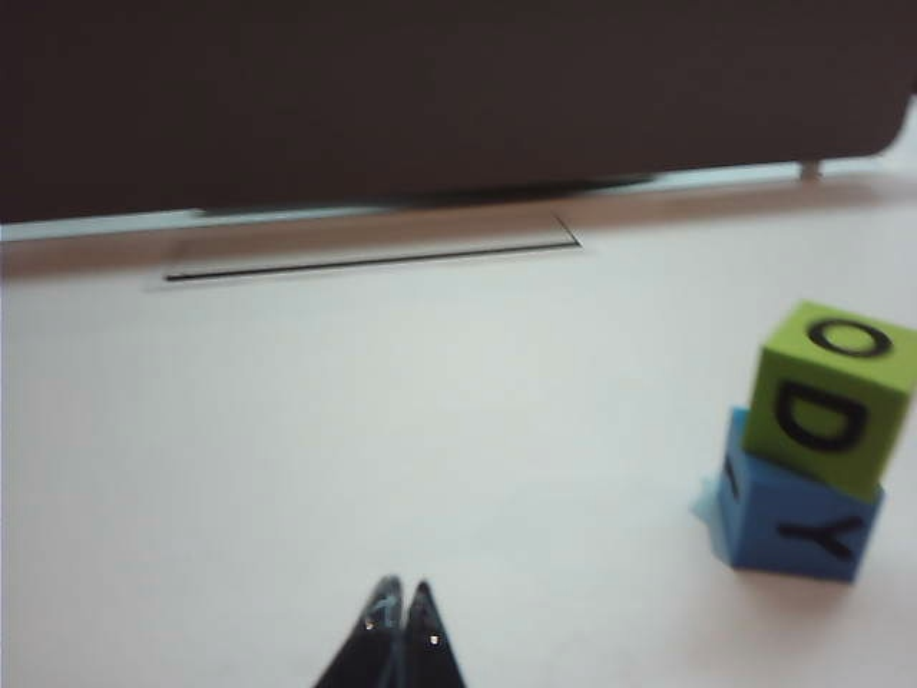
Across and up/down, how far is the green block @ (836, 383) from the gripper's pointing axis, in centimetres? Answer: Right 14.2 cm, down 4.9 cm.
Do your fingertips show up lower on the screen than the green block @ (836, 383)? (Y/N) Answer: Y.
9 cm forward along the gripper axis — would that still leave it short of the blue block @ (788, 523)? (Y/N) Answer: Y.
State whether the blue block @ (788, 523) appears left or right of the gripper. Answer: Right.
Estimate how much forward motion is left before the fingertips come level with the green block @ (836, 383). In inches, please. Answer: 5.5 in.
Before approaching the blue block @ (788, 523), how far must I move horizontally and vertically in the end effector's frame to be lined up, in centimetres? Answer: Right 13.9 cm, down 11.6 cm.
